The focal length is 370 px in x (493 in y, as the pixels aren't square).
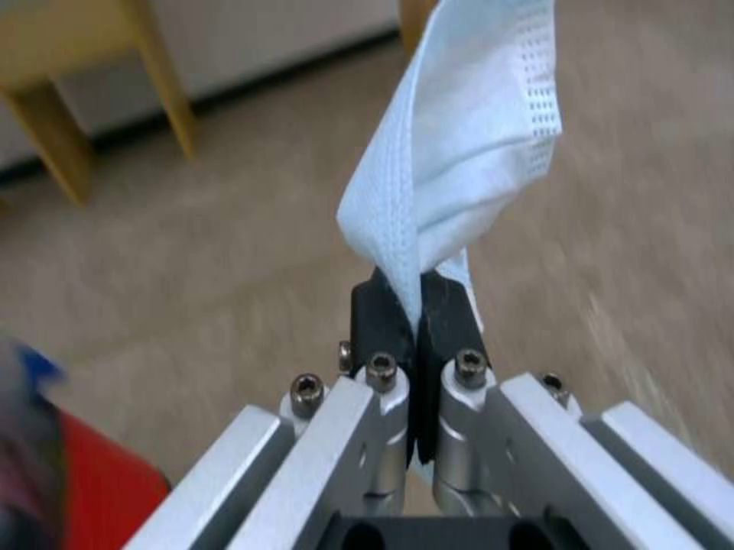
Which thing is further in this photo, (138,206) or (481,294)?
(138,206)

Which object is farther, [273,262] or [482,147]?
[273,262]

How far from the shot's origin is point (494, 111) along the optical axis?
112 millimetres

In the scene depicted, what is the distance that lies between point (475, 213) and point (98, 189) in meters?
1.306

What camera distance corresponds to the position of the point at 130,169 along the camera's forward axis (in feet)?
3.733

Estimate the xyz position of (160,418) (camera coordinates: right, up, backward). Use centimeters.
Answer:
(-35.1, -17.9, -62.4)

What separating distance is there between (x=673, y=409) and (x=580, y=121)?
1.857ft

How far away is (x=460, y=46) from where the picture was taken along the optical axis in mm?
108

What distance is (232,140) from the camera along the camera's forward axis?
111.8 centimetres

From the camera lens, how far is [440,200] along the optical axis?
0.120 metres

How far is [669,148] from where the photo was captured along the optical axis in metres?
0.764

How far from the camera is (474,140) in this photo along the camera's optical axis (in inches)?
4.49

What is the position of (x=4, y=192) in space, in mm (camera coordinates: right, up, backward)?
(-1181, 206, -1199)

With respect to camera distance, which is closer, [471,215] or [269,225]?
[471,215]

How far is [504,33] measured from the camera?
108 millimetres

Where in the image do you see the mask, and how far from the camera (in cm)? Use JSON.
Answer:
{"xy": [459, 153], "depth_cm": 11.6}

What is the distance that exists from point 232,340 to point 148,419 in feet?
0.542

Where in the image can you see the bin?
[100, 482]

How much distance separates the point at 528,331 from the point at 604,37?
0.868 m
